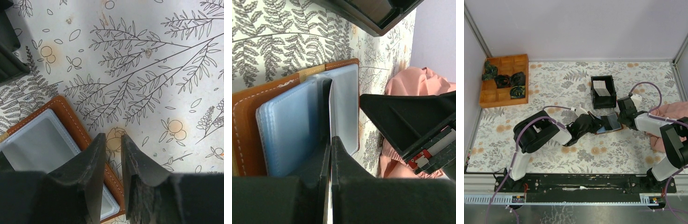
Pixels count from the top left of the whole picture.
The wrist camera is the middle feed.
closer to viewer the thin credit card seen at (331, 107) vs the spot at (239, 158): the spot at (239, 158)
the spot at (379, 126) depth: 20cm
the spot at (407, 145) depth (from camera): 19cm
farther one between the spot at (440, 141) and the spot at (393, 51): the spot at (393, 51)
